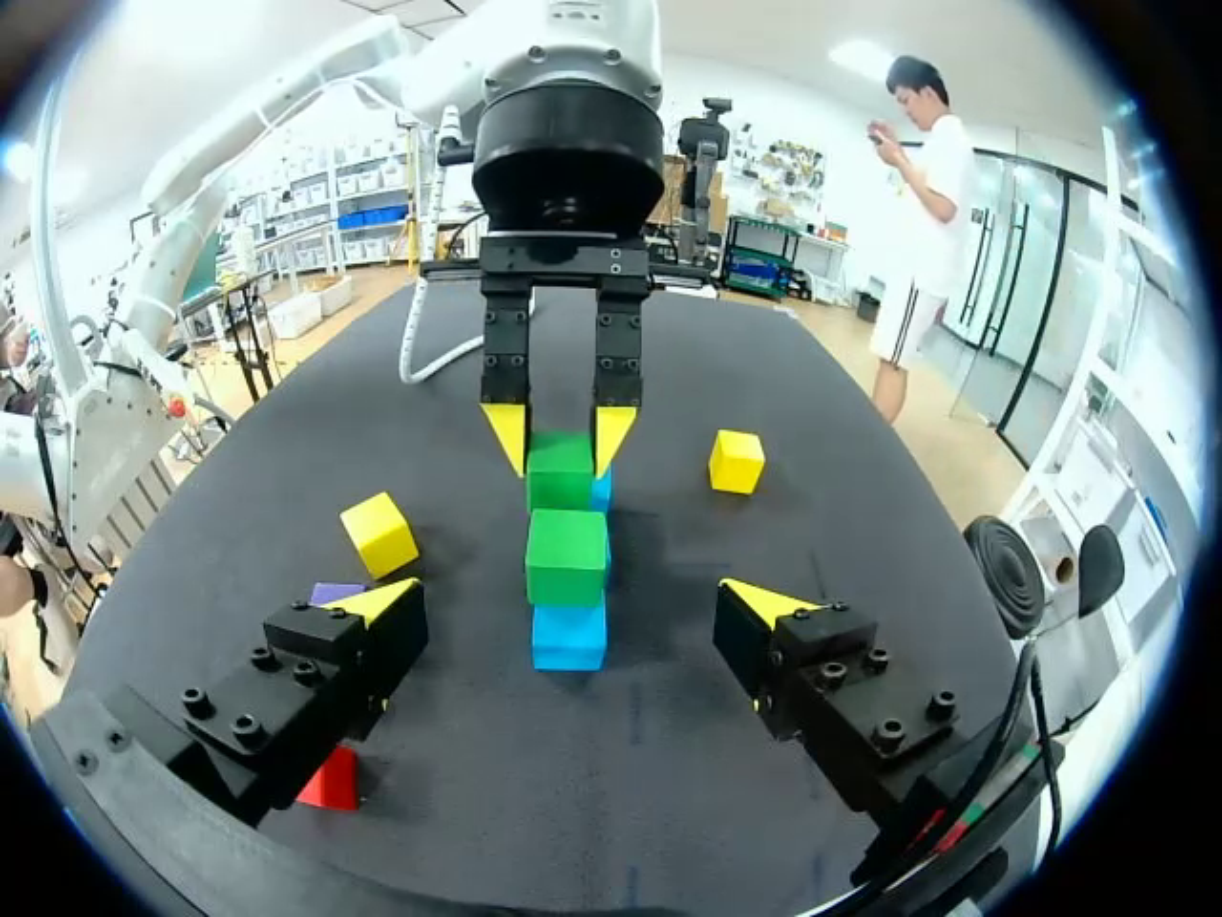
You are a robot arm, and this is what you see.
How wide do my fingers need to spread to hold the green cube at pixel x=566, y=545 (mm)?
~30 millimeters
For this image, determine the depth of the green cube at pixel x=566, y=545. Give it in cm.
~15.1 centimeters
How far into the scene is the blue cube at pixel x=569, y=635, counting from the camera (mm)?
~151 millimeters
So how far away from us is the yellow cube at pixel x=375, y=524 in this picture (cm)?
~18.5 centimeters
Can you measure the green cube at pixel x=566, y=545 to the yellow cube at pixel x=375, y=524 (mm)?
~106 millimeters
